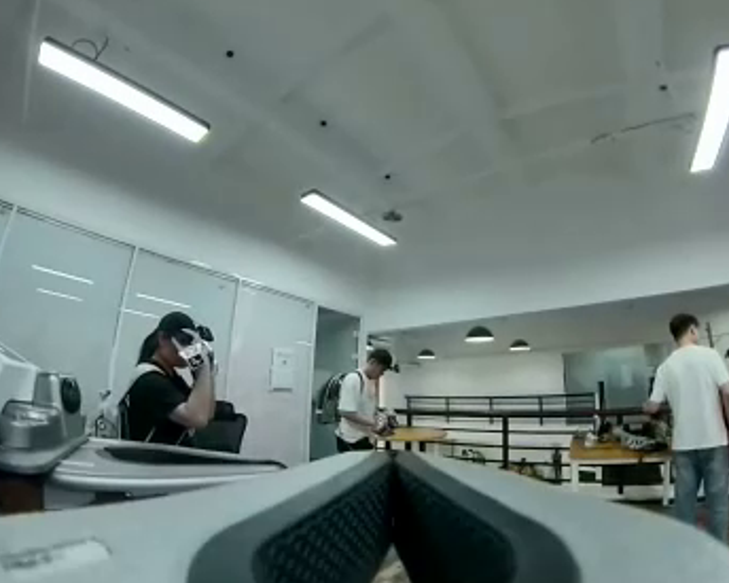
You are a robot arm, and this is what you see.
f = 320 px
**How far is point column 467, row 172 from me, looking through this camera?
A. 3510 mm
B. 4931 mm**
A

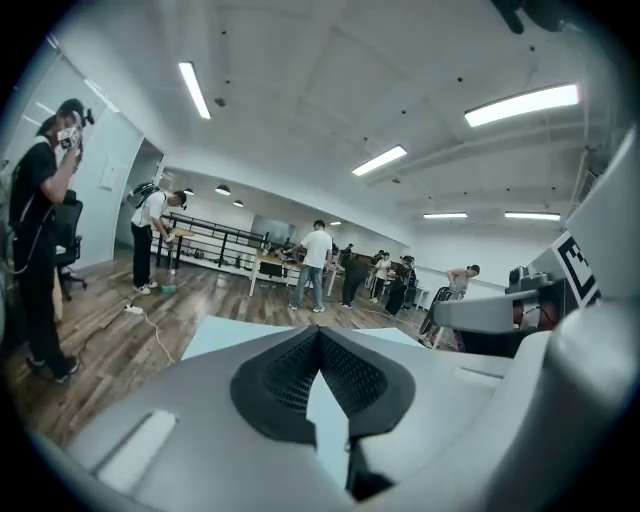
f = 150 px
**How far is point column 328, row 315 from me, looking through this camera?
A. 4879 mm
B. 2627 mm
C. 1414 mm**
B

